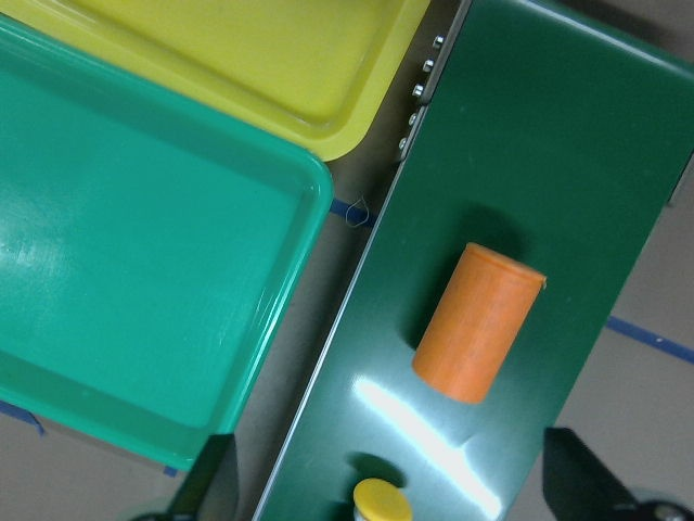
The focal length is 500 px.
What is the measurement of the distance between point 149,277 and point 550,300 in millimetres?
273

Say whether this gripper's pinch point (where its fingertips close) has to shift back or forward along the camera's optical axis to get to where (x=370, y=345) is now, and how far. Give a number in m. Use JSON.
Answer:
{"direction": "forward", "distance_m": 0.147}

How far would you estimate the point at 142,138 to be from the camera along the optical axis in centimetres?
34.6

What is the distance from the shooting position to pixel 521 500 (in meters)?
0.401

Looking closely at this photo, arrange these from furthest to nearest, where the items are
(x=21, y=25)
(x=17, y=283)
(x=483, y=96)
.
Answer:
(x=17, y=283), (x=21, y=25), (x=483, y=96)

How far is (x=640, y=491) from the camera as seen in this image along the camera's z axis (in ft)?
1.314

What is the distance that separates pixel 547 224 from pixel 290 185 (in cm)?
16.8

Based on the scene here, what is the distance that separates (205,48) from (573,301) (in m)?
0.286

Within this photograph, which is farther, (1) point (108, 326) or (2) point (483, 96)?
(1) point (108, 326)

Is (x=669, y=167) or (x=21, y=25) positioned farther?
(x=21, y=25)

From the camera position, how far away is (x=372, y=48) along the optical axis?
1.095 ft

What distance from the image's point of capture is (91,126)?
34.5cm

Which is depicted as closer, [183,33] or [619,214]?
[619,214]

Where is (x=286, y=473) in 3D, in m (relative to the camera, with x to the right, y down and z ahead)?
(-0.040, 0.135, 0.321)

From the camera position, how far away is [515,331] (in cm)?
28.0

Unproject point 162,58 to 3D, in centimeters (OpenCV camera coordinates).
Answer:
(-12.1, -13.1, 32.5)

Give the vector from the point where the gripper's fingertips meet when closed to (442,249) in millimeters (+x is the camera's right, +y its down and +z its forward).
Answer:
(43, -64, 137)

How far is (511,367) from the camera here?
309 millimetres

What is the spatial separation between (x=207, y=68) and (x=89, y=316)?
19.7 cm

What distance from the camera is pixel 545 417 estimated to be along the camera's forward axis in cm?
31.2

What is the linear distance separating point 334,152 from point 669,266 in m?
0.259

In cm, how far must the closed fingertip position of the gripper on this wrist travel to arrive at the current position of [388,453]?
17.1

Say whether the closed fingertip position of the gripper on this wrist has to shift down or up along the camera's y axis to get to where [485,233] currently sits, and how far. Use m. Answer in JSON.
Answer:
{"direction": "up", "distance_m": 0.073}

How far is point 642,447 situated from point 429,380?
0.748 feet

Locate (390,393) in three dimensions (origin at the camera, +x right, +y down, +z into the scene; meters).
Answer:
(0.026, 0.082, 0.312)

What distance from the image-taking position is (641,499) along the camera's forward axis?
402mm

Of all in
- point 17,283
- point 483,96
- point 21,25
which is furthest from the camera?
point 17,283
